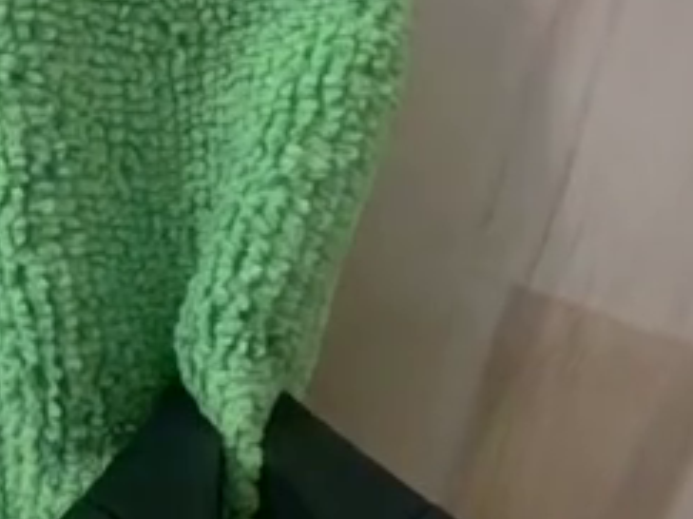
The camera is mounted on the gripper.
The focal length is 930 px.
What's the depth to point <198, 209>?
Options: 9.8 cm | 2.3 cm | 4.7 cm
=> 9.8 cm
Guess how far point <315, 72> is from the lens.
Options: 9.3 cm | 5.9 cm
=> 9.3 cm
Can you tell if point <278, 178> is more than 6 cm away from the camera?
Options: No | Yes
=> Yes
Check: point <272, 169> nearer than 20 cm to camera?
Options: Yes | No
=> Yes
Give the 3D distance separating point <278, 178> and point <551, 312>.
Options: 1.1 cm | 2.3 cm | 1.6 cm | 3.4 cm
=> 3.4 cm
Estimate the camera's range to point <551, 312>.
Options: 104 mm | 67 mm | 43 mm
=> 104 mm
